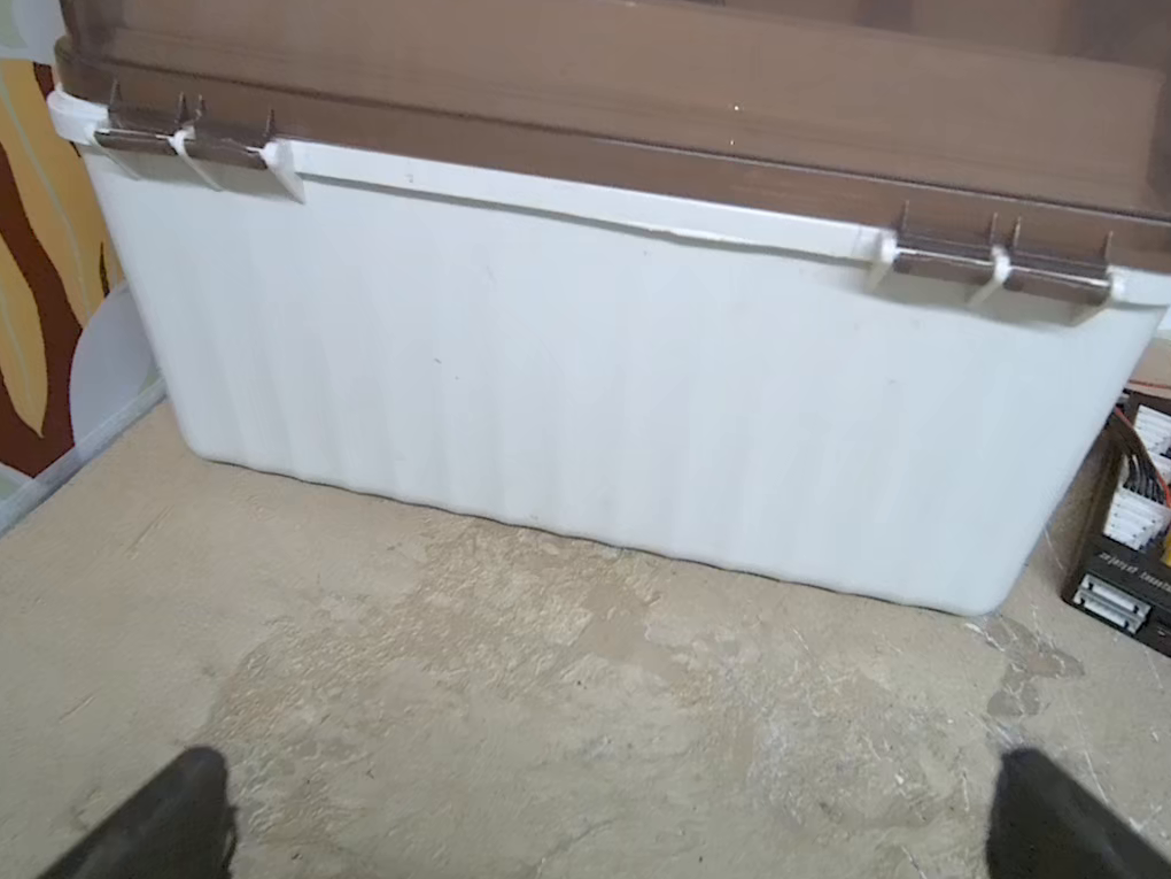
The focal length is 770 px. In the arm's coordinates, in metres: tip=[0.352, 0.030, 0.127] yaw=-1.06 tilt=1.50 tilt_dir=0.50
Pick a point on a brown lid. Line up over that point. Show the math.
Brown lid: at (662, 0)
Spot straight below the gripper: below the picture
Gap right in the picture ~ 0.010 m
Gap up in the picture ~ 0.142 m
Picture right, in the arm's axes = (cos(yaw), sin(yaw)) = (cos(-1.06), sin(-1.06)) = (0.489, -0.872)
Picture up, in the arm's axes = (-sin(yaw), cos(yaw)) = (0.872, 0.489)
Move = gap right * picture right + gap up * picture up = 0.010 * (0.489, -0.872) + 0.142 * (0.872, 0.489) = (0.129, 0.061) m
New position = tip + move = (0.352, 0.030) + (0.129, 0.061) = (0.481, 0.091) m
Length of the move = sqrt(0.129**2 + 0.061**2) = 0.143 m
Lined up before the move (within 0.02 m)? 0.143 >= 0.02, so no
